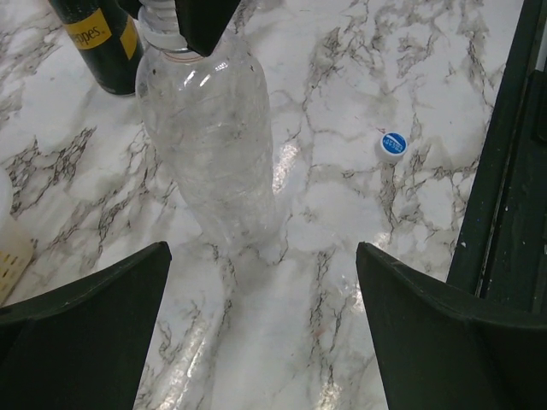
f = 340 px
Q1. Let me know how far beyond point (211, 140) point (449, 115) sits along the viewing direction. Measure in m. Return JSON.
A1. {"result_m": 0.216}

Q2. Could you estimate how far point (238, 175) is from the camera (m)? Return JSON.
A2. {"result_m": 0.194}

Q3. Where along the depth axis is point (414, 44), counting from the camera (m)? Return JSON.
A3. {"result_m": 0.412}

Q4. Relative to point (194, 51), how far back does point (369, 17) sit (m)? Return JSON.
A4. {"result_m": 0.292}

Q5. What's the straight distance from point (449, 115) over to point (211, 140) (m)? Return JSON.
A5. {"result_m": 0.323}

Q6. I'd like the distance from the camera to point (442, 16). Measure in m. Return JSON.
A6. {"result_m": 0.434}

